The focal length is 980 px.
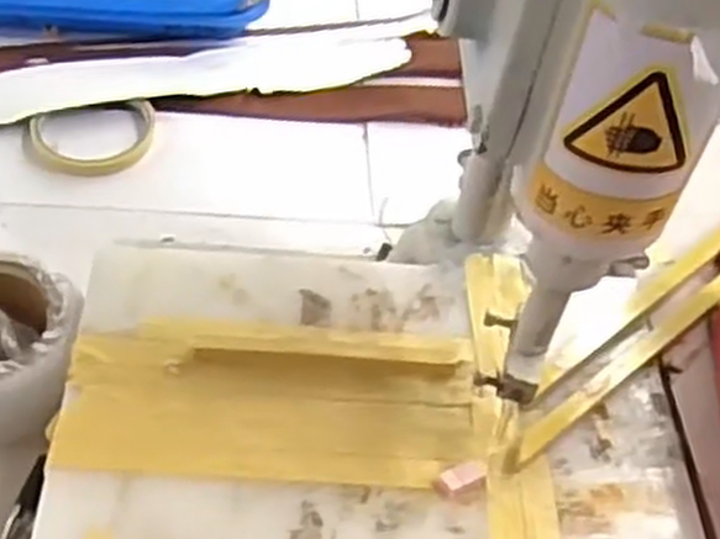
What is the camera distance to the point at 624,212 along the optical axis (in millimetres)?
357

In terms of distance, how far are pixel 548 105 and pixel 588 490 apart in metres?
0.199

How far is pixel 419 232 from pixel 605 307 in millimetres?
111

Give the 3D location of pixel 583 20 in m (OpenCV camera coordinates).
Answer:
(0.068, -0.078, 0.322)

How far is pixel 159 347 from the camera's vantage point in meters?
0.484

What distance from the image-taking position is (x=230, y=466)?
44.8cm

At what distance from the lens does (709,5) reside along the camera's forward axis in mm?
294

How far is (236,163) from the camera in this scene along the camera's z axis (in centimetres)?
67.7

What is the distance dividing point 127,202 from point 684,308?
0.344 metres

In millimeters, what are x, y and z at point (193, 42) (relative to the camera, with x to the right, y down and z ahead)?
(-128, -172, 738)

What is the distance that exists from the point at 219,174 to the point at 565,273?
0.328 meters

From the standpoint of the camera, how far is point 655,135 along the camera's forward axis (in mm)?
331

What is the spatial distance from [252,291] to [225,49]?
0.924 ft

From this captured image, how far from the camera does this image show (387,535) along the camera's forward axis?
1.430 ft

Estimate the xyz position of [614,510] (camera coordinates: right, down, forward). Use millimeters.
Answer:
(112, 109, 460)

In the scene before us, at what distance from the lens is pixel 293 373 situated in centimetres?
48.4

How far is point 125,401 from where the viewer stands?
46.0cm

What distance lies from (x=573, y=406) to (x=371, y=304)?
0.114m
